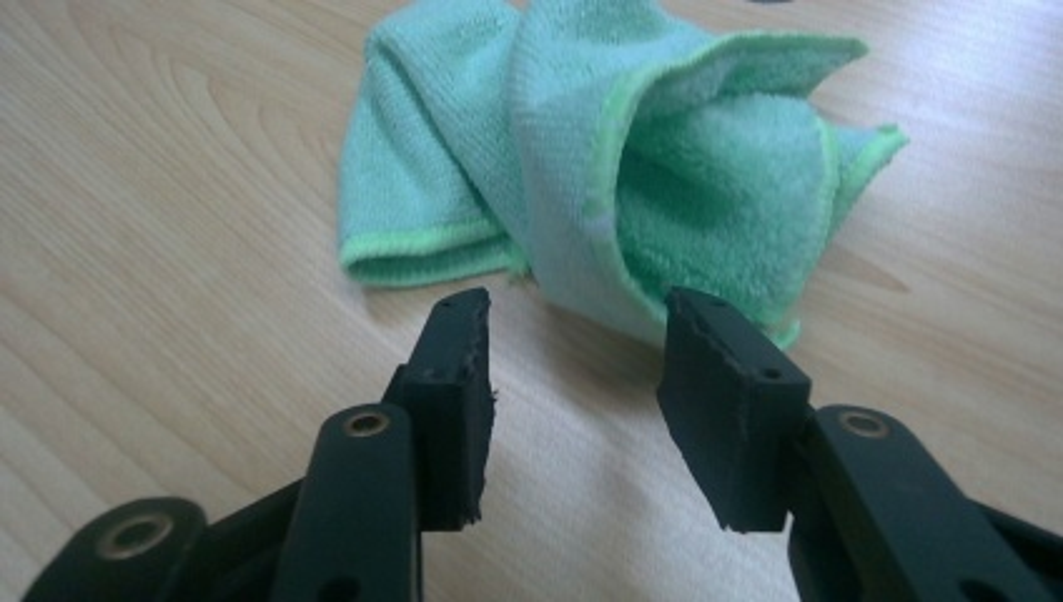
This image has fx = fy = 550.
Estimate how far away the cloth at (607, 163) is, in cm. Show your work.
Real size ≈ 15.2 cm
Opposite edges: (351, 115), (848, 209)
Apparent size = sqrt((848 - 351)^2 + (209 - 115)^2) = 506 px
Depth = focal length * real size / apparent size = 550 * 15.2 / 506 = 16.5 cm
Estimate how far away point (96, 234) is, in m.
0.18
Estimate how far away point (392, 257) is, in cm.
16.8
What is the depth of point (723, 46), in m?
0.13
